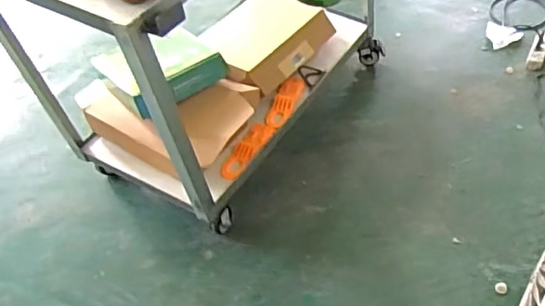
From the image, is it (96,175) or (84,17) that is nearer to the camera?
(84,17)

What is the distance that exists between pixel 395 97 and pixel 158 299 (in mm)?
986

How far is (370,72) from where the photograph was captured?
6.257ft

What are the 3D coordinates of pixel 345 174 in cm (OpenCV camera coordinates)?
(23.3, 7.0, 168.2)

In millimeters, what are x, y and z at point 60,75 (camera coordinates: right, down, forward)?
(-768, -276, 2176)

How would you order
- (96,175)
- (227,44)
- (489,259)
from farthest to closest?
(227,44) → (96,175) → (489,259)

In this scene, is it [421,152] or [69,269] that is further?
[421,152]

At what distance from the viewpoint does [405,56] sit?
1968mm

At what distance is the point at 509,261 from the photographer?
1.385 metres

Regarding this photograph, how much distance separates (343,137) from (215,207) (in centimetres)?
49.3

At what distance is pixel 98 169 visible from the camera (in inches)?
66.84

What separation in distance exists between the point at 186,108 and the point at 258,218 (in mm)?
358

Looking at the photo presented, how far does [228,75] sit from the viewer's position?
1603mm

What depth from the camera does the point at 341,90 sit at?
6.075 feet

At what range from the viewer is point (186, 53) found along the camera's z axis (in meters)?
1.654

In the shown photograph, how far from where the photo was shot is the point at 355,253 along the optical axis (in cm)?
146.6

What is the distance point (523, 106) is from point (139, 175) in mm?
1227

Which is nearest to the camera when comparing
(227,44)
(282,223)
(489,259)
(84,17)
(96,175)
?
(84,17)

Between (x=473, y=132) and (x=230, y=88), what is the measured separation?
2.568ft

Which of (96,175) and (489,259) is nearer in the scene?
(489,259)

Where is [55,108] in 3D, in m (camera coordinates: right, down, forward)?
(-0.566, -0.109, 1.554)

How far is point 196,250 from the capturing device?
1533 millimetres

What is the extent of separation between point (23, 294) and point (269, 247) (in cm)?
66.7
